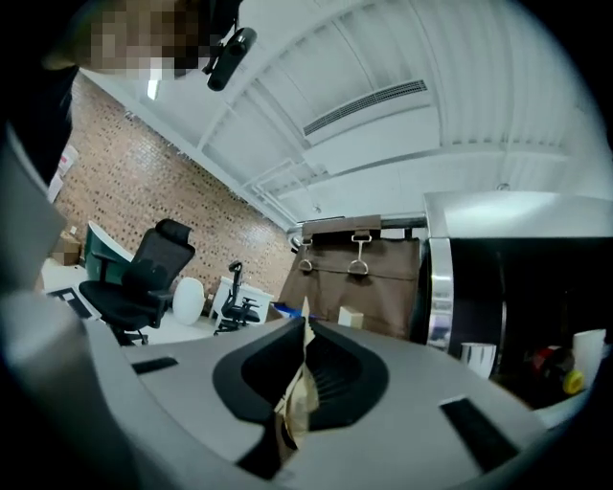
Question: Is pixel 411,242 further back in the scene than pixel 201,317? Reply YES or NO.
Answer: NO

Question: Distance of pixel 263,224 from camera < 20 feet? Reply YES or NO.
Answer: YES

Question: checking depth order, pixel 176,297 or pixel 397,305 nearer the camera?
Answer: pixel 397,305

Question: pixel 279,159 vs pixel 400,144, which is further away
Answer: pixel 279,159

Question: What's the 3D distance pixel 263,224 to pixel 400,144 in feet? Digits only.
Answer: 9.5

